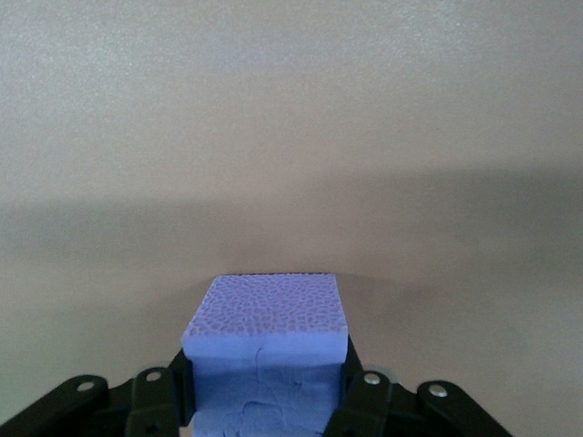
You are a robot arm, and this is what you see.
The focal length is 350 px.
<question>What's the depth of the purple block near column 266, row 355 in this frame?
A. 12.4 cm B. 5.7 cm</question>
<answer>A. 12.4 cm</answer>
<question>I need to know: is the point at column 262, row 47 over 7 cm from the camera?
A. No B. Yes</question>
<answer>B. Yes</answer>
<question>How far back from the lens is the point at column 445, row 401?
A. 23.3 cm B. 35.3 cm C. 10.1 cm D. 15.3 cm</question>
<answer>C. 10.1 cm</answer>
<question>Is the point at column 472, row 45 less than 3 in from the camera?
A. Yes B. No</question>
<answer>B. No</answer>
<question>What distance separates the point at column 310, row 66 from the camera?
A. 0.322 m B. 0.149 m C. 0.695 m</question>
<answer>B. 0.149 m</answer>
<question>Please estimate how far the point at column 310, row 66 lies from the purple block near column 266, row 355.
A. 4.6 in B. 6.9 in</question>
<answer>A. 4.6 in</answer>
